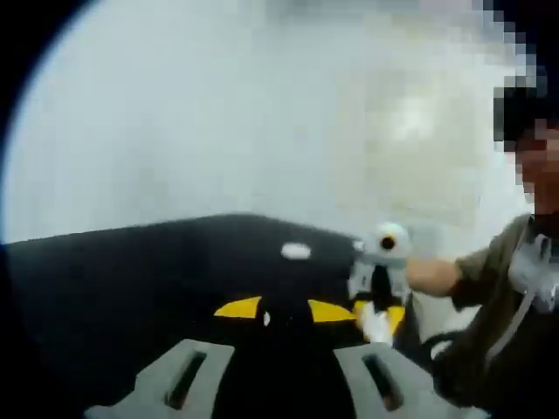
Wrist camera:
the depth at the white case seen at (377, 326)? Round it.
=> around 15 cm
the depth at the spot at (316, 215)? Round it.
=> around 82 cm
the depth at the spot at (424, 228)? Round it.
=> around 61 cm
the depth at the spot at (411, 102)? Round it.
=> around 57 cm
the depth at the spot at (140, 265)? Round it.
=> around 24 cm
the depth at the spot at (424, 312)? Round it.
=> around 60 cm
